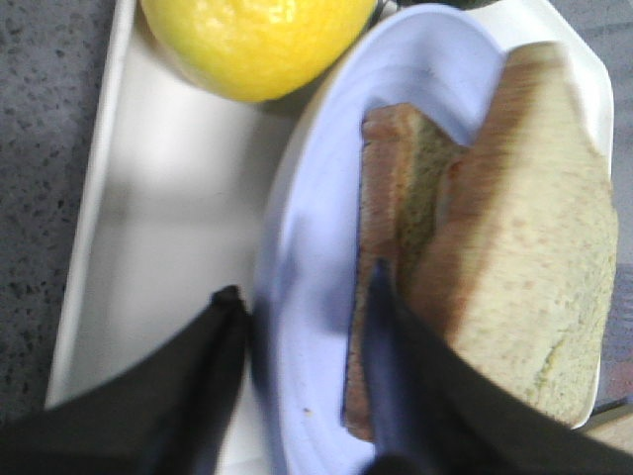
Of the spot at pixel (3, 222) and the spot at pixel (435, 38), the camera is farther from the spot at pixel (435, 38).
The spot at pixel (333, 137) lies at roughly 172mm from the camera.
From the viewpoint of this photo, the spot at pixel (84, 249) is 125mm away.
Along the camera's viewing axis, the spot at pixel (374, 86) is 185mm out.
